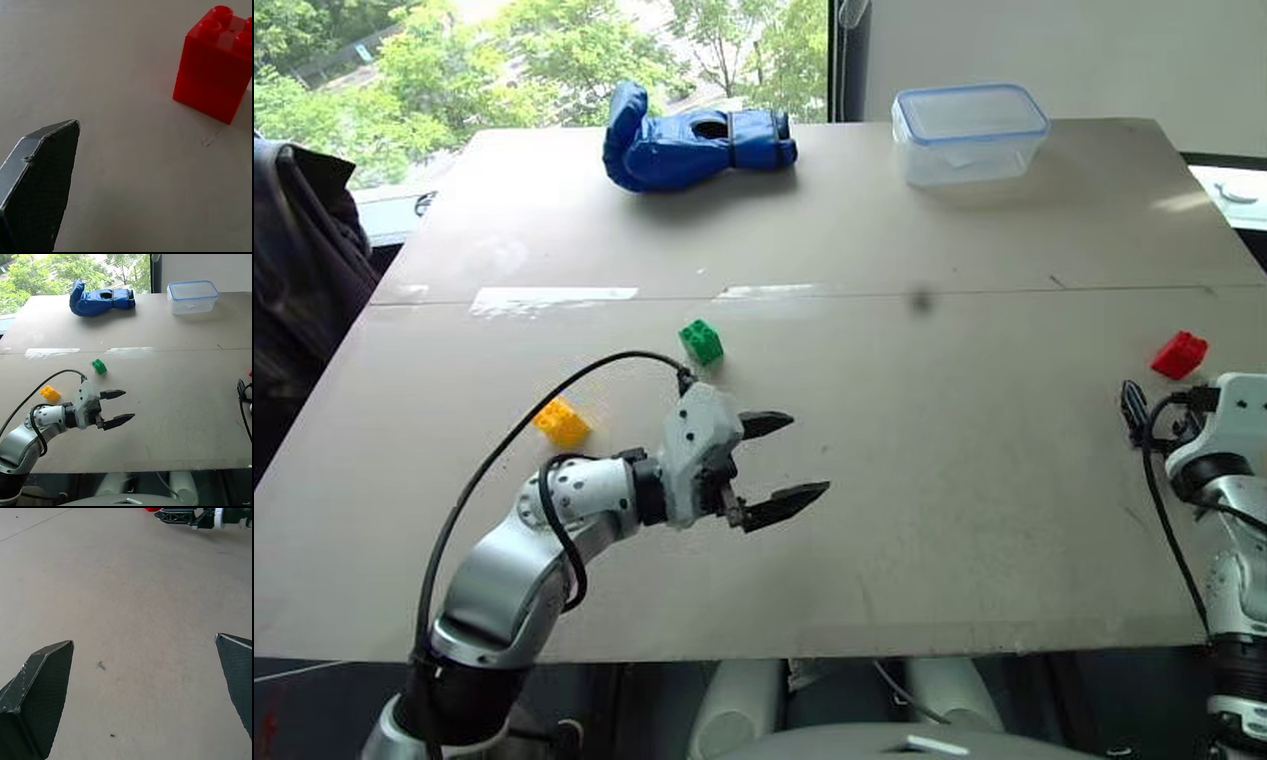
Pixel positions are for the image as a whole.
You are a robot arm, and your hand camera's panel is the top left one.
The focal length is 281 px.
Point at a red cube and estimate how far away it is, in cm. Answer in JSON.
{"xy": [221, 63], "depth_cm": 12.7}
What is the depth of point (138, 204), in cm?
10.5
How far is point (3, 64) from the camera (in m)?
0.159
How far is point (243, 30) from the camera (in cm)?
13.5
